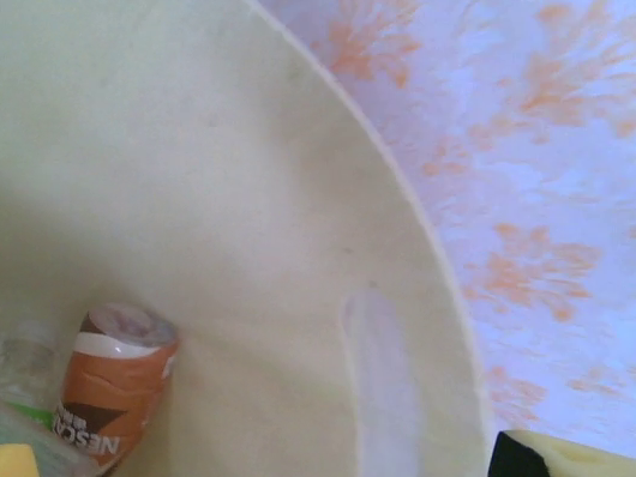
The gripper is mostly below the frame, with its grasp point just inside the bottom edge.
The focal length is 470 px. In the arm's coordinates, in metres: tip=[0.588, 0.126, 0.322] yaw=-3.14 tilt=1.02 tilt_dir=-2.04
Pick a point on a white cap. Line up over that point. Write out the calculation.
White cap: at (34, 331)
Going straight down, the gripper lands at: (47, 472)
Gap right in the picture ≈ -0.006 m
Gap up in the picture ≈ 0.092 m
Picture right, in the arm's axes = (cos(yaw), sin(yaw)) = (cos(-3.14), sin(-3.14)) = (-1.000, -0.002)
Picture up, in the arm's axes = (-sin(yaw), cos(yaw)) = (0.002, -1.000)
Move = gap right × picture right + gap up × picture up = -0.006 × (-1.000, -0.002) + 0.092 × (0.002, -1.000) = (0.006, -0.092) m
Target = tip + move = (0.588, 0.126) + (0.006, -0.092) = (0.594, 0.034) m
Distance to move = √(0.006² + (-0.092)²) = 0.092 m
Lined up to begin with (within 0.02 m)? 0.092 ≥ 0.02, so no
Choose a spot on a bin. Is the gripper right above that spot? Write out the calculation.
Bin: at (145, 149)
Going straight down, the gripper lands at: (47, 472)
Gap right in the picture ≈ -0.004 m
Gap up in the picture ≈ 0.125 m
Picture right, in the arm's axes = (cos(yaw), sin(yaw)) = (cos(-3.14), sin(-3.14)) = (-1.000, -0.002)
Picture up, in the arm's axes = (-sin(yaw), cos(yaw)) = (0.002, -1.000)
Move = gap right × picture right + gap up × picture up = -0.004 × (-1.000, -0.002) + 0.125 × (0.002, -1.000) = (0.004, -0.125) m
Target = tip + move = (0.588, 0.126) + (0.004, -0.125) = (0.592, 0.001) m
Distance to move = √(0.004² + (-0.125)²) = 0.125 m
Lined up (within 0.02 m)? 0.125 ≥ 0.02, so no
